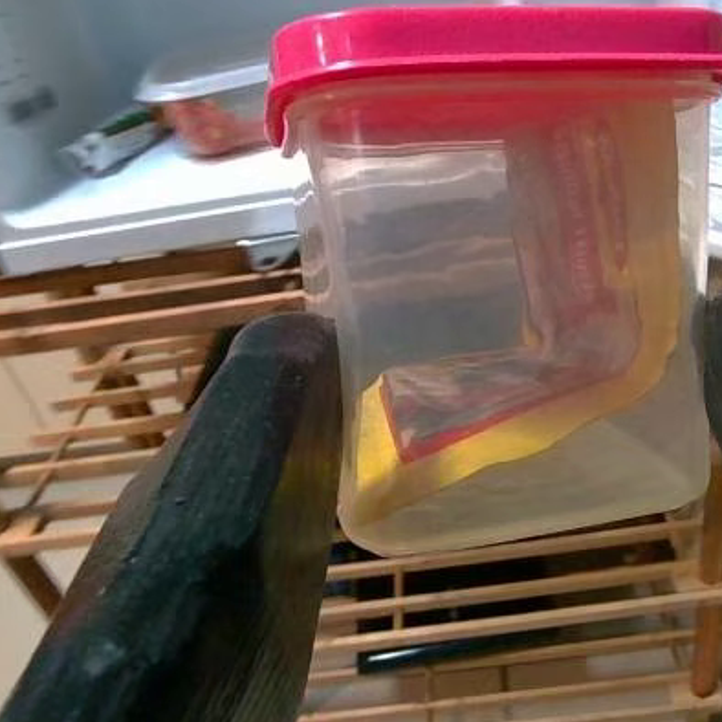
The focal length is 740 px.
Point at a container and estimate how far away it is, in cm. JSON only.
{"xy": [568, 185], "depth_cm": 10.1}
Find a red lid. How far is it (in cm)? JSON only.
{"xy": [361, 43], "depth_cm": 8.5}
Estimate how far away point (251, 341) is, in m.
0.091
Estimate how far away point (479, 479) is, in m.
0.108
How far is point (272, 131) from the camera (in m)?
0.100
